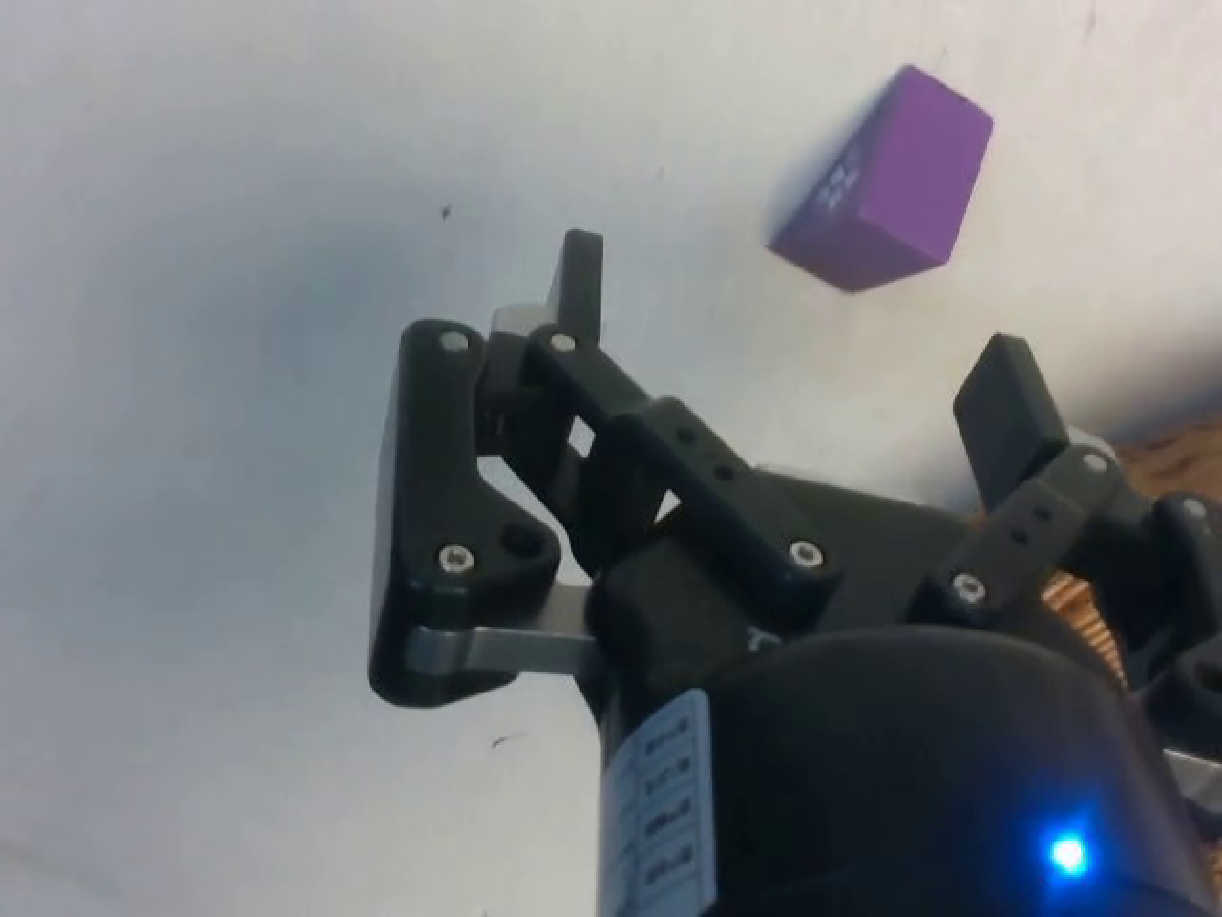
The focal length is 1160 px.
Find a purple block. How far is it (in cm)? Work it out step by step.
Location: (881, 220)
Opposite edges: (834, 284), (971, 102)
Size in pixels = √((971 − 834)² + (284 − 102)²) = 228 px
Actual size ≈ 5.7 cm
Distance = focal length × actual size / size in pixels = 1160 × 5.7 / 228 = 29.0 cm
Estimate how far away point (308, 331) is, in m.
0.337
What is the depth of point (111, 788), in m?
0.475
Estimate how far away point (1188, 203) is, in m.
0.312
